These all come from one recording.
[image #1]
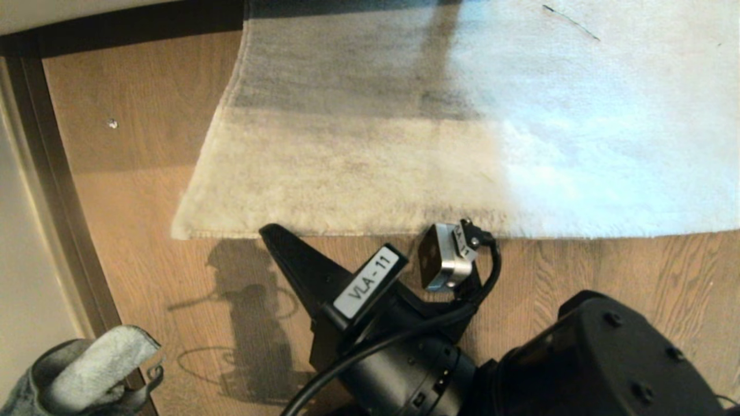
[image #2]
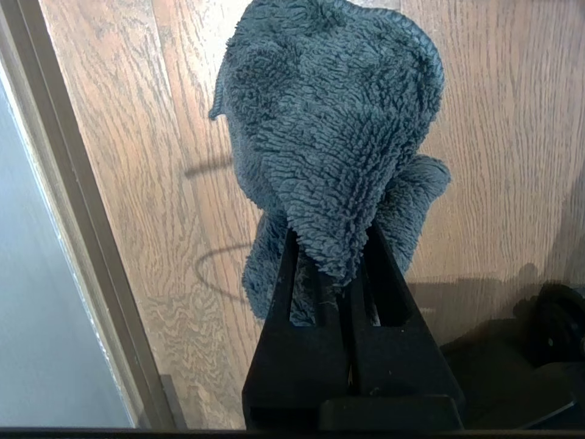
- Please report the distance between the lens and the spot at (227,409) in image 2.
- ~64.2 centimeters
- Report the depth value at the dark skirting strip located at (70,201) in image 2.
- ~44.1 centimeters
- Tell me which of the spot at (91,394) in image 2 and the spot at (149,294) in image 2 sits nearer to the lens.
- The spot at (91,394) in image 2
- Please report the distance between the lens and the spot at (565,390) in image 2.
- ~34.3 centimeters
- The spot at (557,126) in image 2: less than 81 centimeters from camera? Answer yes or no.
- Yes
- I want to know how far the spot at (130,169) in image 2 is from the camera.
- ~48.4 centimeters
